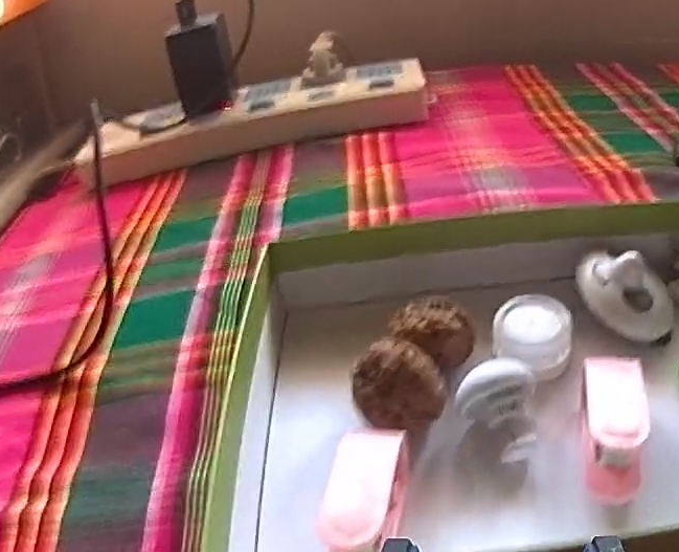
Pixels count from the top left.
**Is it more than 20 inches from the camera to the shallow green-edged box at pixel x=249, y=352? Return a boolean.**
False

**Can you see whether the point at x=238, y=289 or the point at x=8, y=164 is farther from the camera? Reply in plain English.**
It would be the point at x=8, y=164.

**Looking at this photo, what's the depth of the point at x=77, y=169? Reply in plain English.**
It's 17.4 inches away.

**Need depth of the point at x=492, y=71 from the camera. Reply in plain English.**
It's roughly 19.9 inches from the lens.

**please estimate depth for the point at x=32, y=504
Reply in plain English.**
It's about 8.3 inches away.

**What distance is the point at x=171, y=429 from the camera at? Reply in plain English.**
Around 9.0 inches.

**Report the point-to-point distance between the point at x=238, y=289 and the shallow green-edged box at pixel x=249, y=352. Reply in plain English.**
The distance is about 3.5 inches.

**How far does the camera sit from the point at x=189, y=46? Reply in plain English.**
Somewhere near 16.5 inches.

